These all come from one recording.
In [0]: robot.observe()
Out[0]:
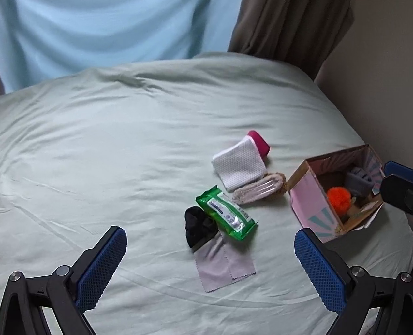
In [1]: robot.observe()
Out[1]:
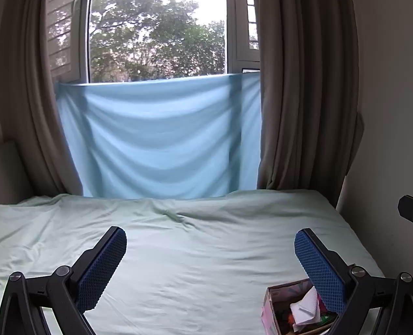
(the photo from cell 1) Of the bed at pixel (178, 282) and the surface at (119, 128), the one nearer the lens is the bed at pixel (178, 282).
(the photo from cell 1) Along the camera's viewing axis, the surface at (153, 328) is 0.407 metres out.
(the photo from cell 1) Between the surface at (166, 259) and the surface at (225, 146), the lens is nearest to the surface at (166, 259).
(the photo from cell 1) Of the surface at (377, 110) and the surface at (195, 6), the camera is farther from the surface at (195, 6).
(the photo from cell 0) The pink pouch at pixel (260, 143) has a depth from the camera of 0.441 metres.
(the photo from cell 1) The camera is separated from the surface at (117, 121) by 1.031 metres.
